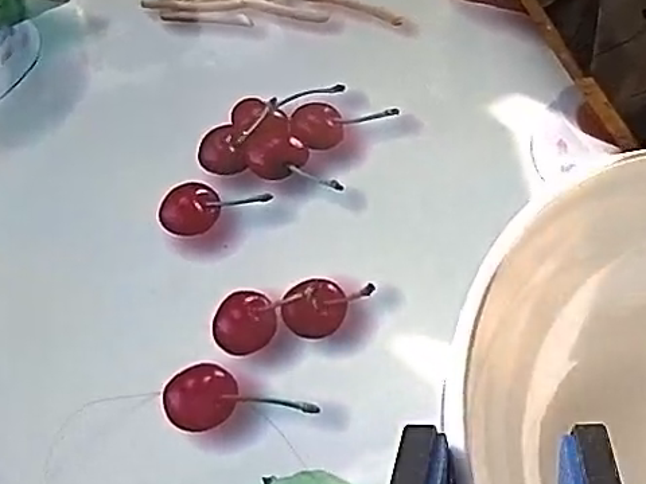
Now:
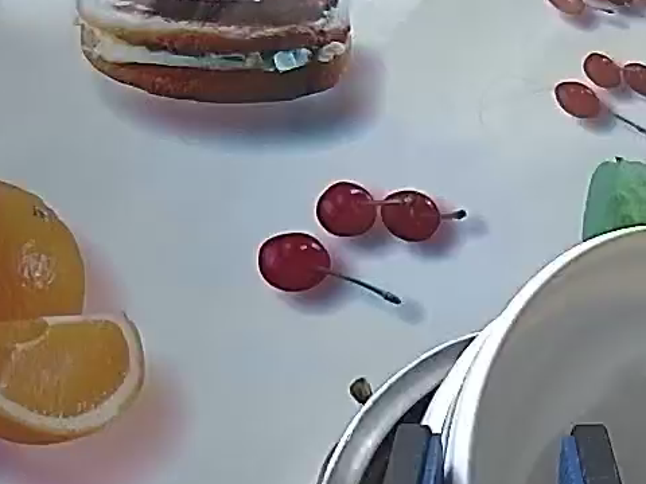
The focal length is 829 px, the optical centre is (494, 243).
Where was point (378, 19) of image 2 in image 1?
out of view
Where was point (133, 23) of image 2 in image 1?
out of view
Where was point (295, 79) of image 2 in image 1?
out of view
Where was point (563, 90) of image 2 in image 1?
[176, 391]
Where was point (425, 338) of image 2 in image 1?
out of view
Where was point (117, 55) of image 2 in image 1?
out of view
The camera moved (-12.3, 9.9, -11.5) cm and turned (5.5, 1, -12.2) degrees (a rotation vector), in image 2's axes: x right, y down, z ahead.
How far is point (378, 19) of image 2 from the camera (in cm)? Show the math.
Same point in image 1: out of view, so can't triangulate
Depth ≈ 28.9 cm
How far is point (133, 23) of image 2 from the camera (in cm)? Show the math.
Same point in image 1: out of view, so can't triangulate
Depth ≈ 23.8 cm
